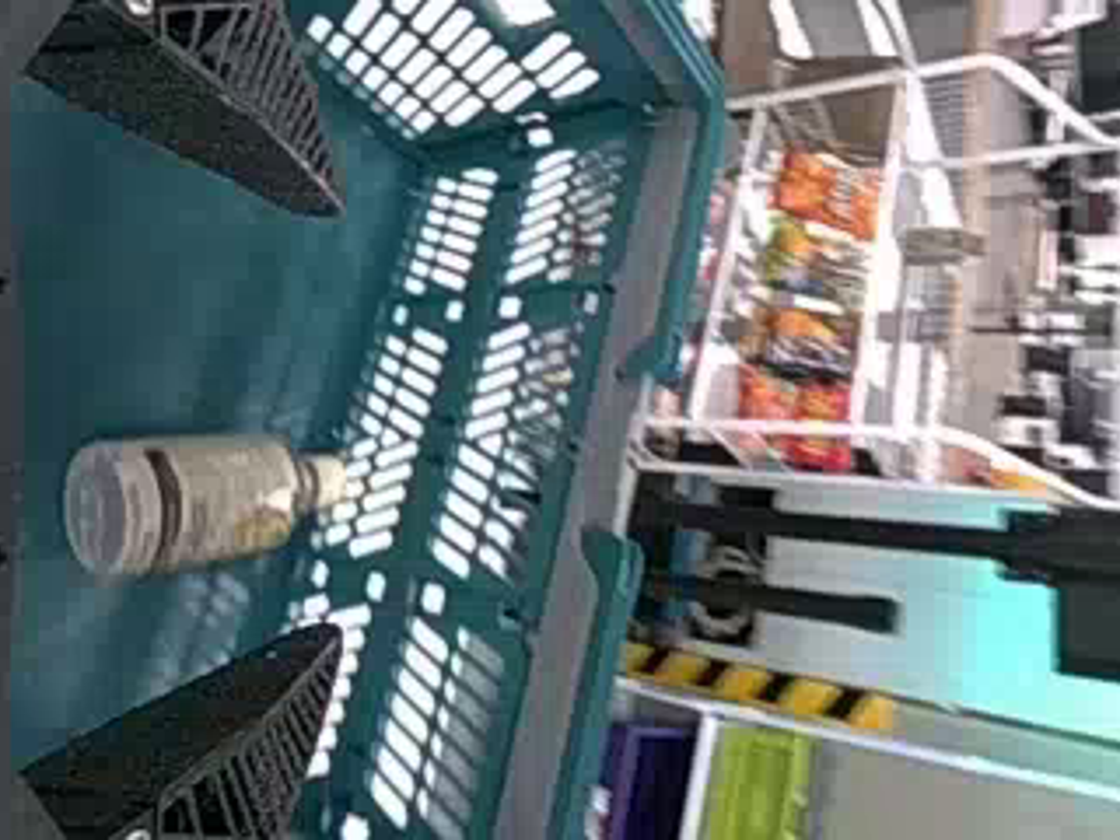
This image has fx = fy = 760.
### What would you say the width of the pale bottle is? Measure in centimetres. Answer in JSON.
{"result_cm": 6.4}

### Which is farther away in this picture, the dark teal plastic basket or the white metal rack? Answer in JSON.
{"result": "white metal rack"}

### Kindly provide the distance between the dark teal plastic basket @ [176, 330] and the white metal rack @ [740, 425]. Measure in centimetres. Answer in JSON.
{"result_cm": 89.0}

